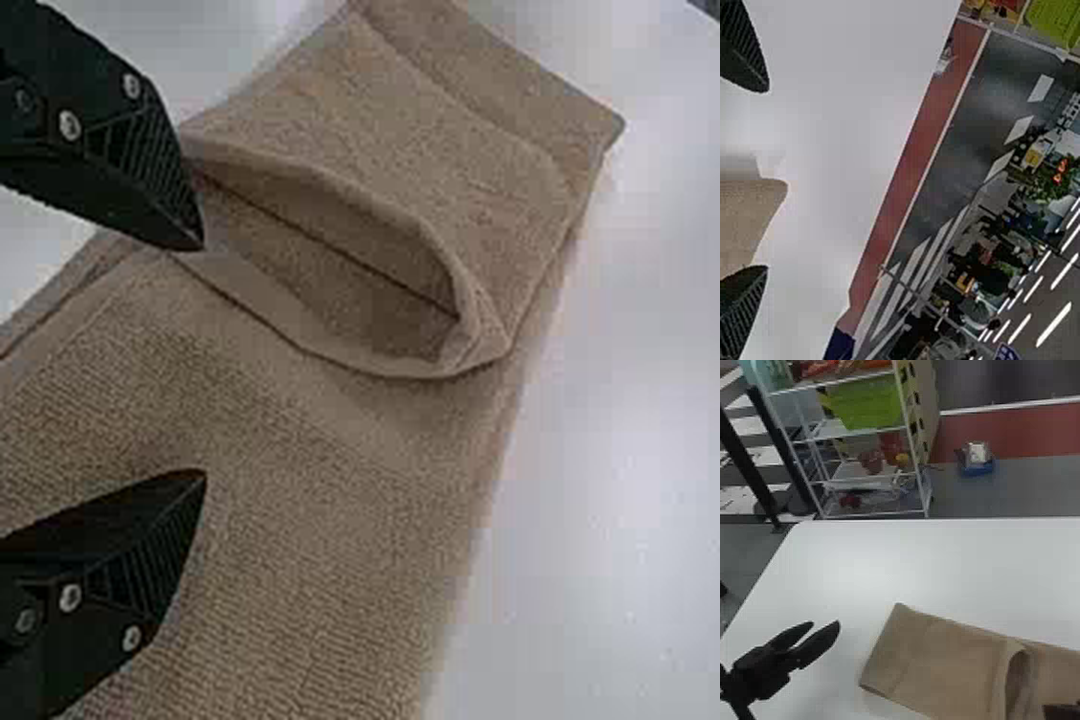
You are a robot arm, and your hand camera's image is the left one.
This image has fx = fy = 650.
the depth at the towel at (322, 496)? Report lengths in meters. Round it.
0.22 meters from the camera.

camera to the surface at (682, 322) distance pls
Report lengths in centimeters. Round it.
35 centimeters from the camera.

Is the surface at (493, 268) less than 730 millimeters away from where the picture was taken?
yes

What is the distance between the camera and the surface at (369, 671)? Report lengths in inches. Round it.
Looks like 8 inches.

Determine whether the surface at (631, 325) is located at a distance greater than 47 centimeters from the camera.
no

